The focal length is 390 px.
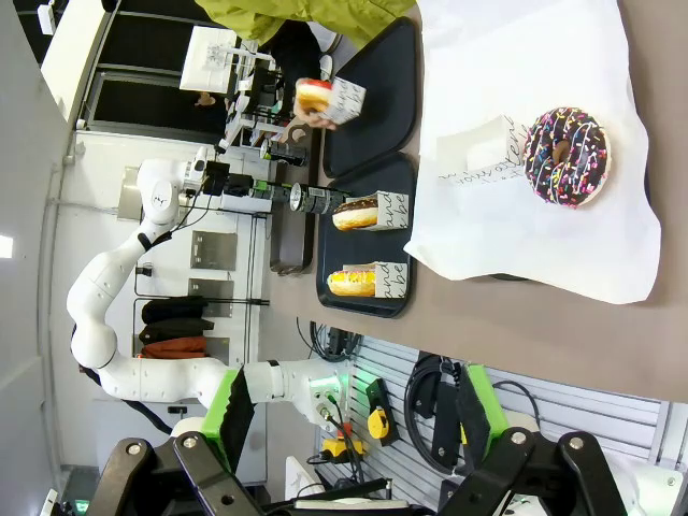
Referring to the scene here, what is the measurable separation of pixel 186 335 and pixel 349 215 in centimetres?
335.3

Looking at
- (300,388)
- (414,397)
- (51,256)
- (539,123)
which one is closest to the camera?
(539,123)

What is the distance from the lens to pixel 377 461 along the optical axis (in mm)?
835

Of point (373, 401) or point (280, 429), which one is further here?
point (280, 429)

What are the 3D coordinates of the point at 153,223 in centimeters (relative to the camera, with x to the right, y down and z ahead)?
(-46.7, -11.9, 91.2)

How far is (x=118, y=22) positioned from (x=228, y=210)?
2.635 metres

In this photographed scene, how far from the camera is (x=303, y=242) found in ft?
2.783

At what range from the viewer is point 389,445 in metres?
0.796

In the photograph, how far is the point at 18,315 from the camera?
245.8cm

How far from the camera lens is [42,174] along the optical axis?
2699 millimetres

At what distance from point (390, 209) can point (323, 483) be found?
87.8 centimetres

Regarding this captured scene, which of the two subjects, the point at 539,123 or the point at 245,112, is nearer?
the point at 539,123

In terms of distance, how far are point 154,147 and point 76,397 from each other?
2667 millimetres

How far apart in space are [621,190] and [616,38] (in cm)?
14.2

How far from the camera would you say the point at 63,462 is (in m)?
3.140

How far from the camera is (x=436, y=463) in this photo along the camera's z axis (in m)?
0.640

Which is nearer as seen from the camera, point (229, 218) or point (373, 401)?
point (373, 401)

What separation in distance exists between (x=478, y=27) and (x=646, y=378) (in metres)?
0.426

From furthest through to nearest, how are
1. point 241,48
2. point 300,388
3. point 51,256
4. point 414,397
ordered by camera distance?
point 51,256, point 241,48, point 300,388, point 414,397

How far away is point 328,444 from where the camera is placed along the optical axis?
91.0 cm

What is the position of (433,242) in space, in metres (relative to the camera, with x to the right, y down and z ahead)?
(0.114, -0.033, 0.456)

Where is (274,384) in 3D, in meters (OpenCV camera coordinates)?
(-0.154, 0.276, 0.916)

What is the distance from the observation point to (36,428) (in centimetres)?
261.4
